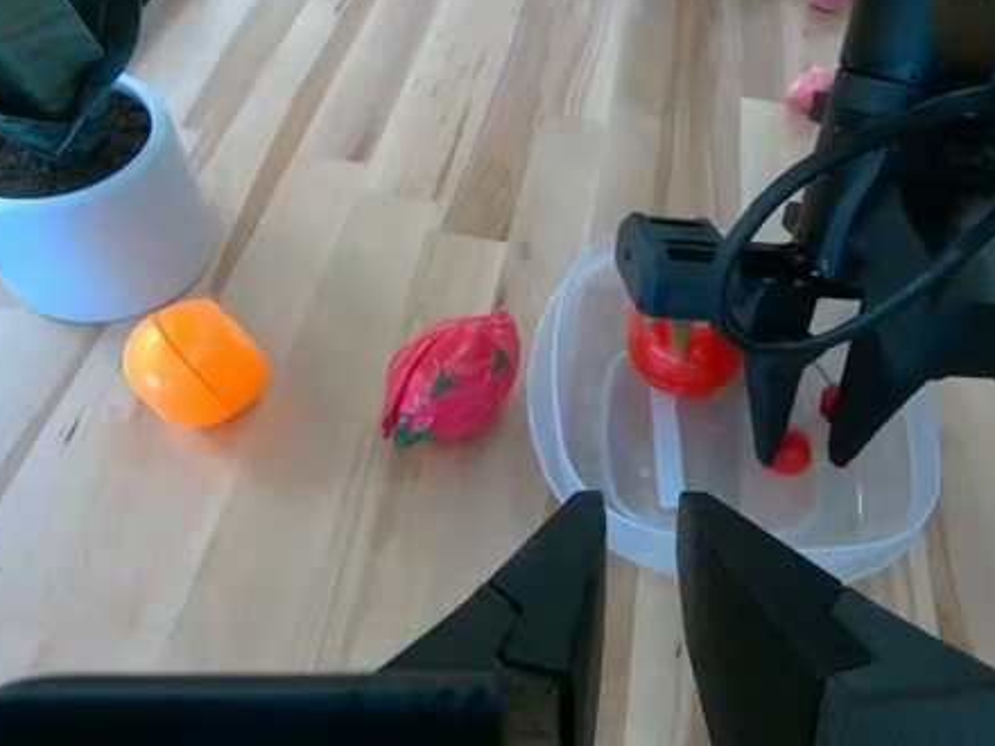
**Question:** Putting the red tomato near (x=794, y=455) and the pink-red dragon fruit near (x=453, y=371) in a lunchbox without changing their sideways order in the image, on which side does the red tomato near (x=794, y=455) end up: left or right?
A) left B) right
**Answer:** B

**Question:** If the orange ball were pushed directly away from the centre of the photo, which way would it move in the image, left or right?
A) right B) left
**Answer:** B

**Question:** If the two objects switched spots, which would shift left in the camera's view, the pink-red dragon fruit near (x=453, y=371) or the orange ball?
A) the pink-red dragon fruit B) the orange ball
**Answer:** A

**Question:** To centre the red tomato near (x=794, y=455) in the shot, which way should the camera pan, left or right?
A) left B) right
**Answer:** B

